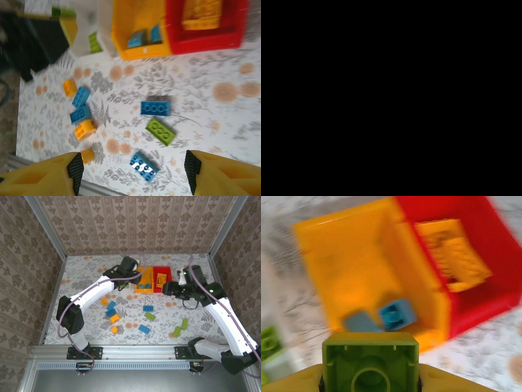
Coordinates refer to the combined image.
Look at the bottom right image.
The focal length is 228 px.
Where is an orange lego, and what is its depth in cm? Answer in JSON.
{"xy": [451, 254], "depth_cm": 29.3}
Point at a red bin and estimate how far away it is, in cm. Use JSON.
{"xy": [492, 240], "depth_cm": 29.0}
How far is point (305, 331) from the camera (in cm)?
28.3
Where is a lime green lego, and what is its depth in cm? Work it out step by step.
Location: (370, 363)
Endpoints: (321, 382), (420, 382)
Size in pixels = 420 - 321 = 99 px
Physical size ≈ 3.2 cm
Distance from the camera = focal length × physical size / size in pixels = 228 × 3.2 / 99 = 7.4 cm
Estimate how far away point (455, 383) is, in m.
0.072
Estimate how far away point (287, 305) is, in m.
0.290
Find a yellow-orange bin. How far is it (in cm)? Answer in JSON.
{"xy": [352, 263], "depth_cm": 31.4}
